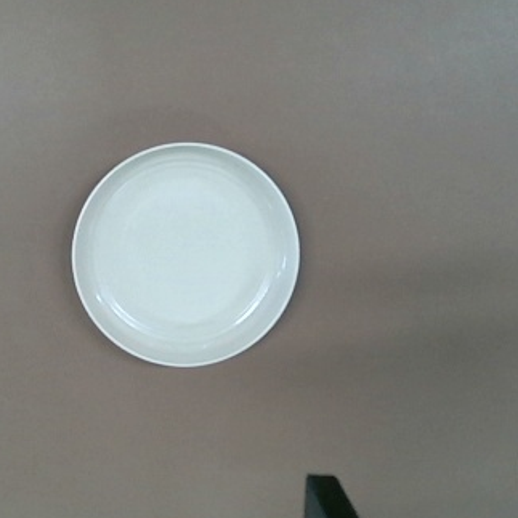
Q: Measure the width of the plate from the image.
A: ~19.8 cm.
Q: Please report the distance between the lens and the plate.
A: ~55.8 cm.
